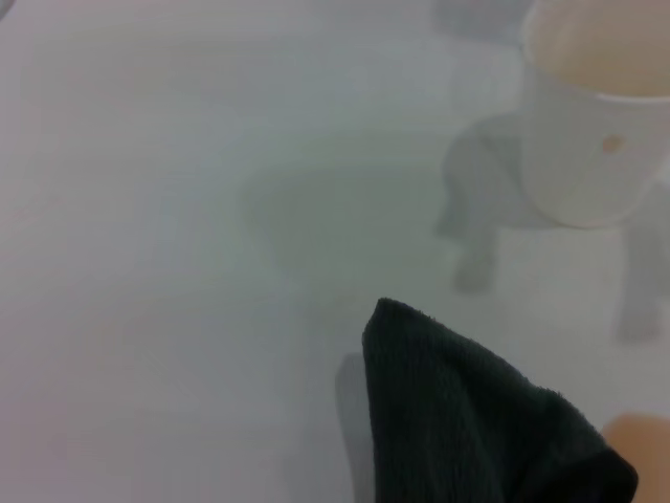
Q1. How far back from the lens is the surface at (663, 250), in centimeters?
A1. 27

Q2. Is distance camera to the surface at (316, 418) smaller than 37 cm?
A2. yes

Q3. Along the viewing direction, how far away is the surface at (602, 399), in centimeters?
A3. 23

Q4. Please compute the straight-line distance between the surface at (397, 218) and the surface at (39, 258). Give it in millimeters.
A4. 164

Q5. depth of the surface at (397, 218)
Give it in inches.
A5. 11

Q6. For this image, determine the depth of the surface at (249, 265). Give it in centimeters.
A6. 28

